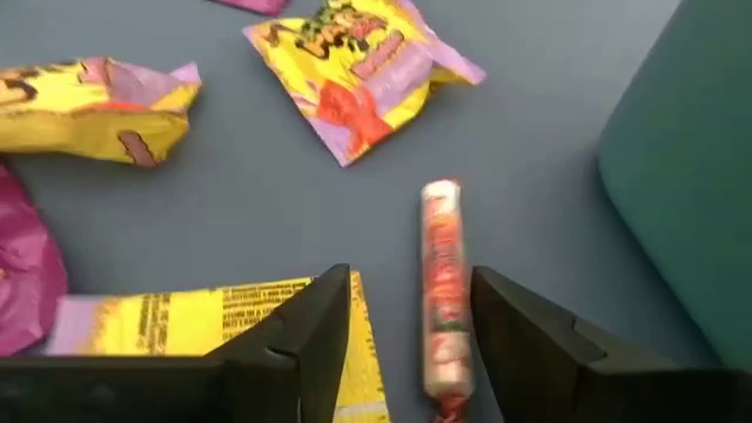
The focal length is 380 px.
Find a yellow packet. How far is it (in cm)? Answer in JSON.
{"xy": [95, 107], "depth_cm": 10.0}
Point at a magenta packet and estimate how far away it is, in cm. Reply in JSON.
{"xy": [32, 269], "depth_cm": 10.1}
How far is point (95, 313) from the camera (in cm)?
9.9
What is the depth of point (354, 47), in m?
0.143
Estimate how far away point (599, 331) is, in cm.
6.8
